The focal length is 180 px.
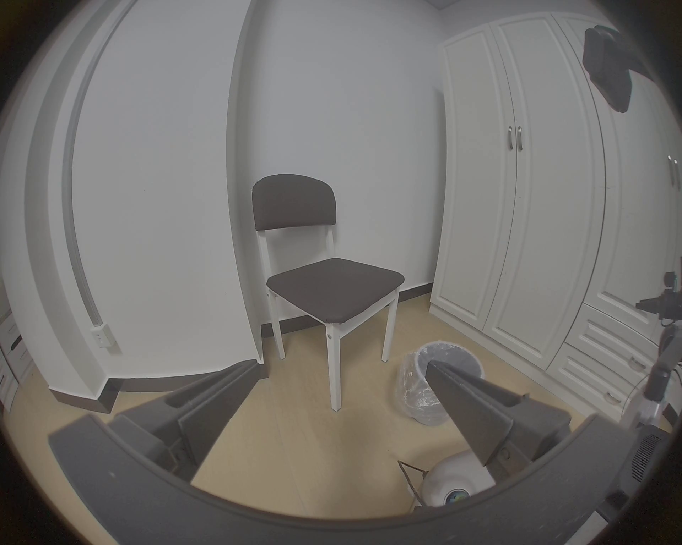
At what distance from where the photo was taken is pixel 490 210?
0.703 metres

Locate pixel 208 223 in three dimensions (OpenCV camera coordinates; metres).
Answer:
(-0.387, -0.150, 0.458)

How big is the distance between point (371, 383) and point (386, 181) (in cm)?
103.4

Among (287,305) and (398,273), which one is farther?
(287,305)

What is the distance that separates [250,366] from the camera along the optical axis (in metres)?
0.085

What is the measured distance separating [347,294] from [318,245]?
473 mm

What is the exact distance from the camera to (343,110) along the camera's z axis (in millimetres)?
730

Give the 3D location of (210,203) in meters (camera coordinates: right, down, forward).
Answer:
(-0.376, -0.204, 0.442)

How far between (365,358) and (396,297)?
363 millimetres

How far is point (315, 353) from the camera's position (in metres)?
0.868

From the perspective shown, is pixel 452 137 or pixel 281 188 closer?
pixel 281 188

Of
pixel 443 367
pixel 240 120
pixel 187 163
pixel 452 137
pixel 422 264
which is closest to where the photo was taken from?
pixel 443 367

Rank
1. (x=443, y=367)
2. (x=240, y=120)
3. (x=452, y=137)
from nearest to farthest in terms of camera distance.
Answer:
(x=443, y=367) < (x=240, y=120) < (x=452, y=137)

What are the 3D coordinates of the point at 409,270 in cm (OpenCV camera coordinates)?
(49.3, -2.2, 127.8)

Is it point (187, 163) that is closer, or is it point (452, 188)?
point (187, 163)

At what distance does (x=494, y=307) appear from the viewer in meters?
0.752

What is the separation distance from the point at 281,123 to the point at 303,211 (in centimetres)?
43.7

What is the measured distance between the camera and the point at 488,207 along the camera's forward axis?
70.5 cm

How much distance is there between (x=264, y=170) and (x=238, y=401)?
86.1cm

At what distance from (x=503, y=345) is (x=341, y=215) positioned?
42.60 inches

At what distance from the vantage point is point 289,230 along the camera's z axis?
83.4cm

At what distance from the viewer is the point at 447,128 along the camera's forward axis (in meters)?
0.771

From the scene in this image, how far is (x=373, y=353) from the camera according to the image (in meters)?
0.865
